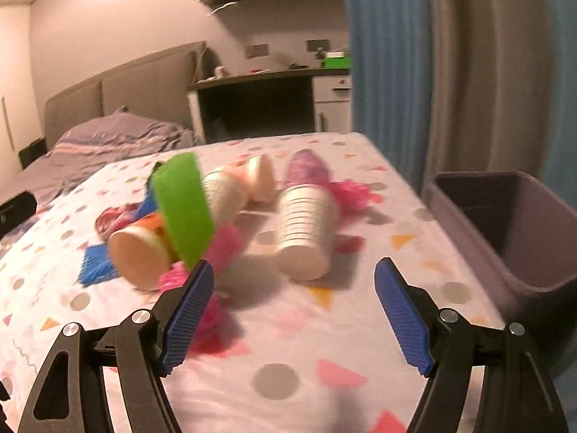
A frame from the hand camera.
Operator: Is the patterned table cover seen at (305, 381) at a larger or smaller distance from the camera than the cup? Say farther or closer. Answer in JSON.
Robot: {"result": "closer"}
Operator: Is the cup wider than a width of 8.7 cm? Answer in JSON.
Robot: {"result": false}
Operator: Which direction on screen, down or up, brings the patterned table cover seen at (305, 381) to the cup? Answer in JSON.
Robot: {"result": "up"}
